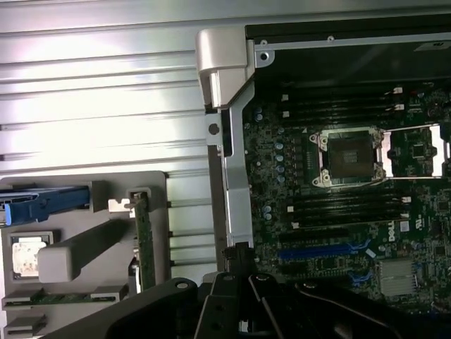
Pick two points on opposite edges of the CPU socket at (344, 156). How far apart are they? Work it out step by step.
Real size ≈ 8.1 cm
Opposite edges: (318, 158), (381, 155)
Size in pixels = sqrt((381 - 318)^2 + (158 - 155)^2) = 63 px
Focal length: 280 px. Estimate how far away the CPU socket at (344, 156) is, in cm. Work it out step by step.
Depth = focal length * real size / size in pixels = 280 * 8.1 / 63 = 36.0 cm
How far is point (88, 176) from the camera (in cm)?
36.6
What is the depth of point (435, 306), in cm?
36.3
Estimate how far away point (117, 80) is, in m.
0.367
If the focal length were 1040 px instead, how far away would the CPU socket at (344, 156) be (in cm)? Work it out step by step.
Depth = focal length * real size / size in pixels = 1040 * 8.1 / 63 = 133.7 cm
